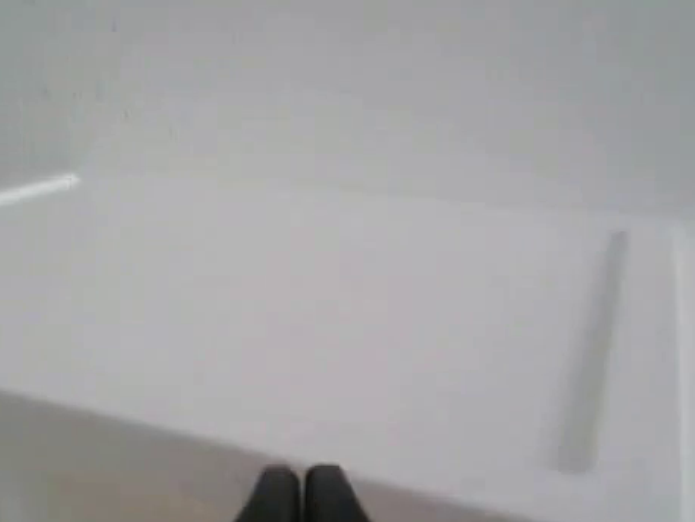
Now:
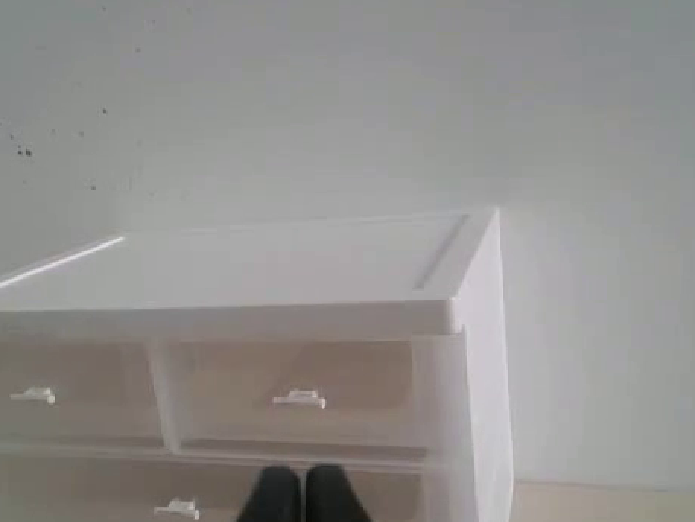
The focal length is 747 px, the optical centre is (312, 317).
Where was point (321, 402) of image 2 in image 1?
out of view
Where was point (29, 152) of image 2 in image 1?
out of view
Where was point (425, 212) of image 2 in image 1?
[548, 213]
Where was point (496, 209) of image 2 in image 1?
[678, 230]
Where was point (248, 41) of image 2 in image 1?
out of view
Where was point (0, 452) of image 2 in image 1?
out of view
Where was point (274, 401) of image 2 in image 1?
out of view
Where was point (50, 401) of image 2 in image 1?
out of view
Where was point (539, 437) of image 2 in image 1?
out of view
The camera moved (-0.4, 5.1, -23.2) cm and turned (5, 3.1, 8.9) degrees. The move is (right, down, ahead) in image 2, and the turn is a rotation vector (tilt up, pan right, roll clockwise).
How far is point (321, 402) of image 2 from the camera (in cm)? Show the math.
In image 1: out of view, so can't triangulate
Depth by eye: about 41.4 cm
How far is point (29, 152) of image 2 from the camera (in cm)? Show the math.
In image 1: out of view, so can't triangulate
Depth by eye: about 71.3 cm
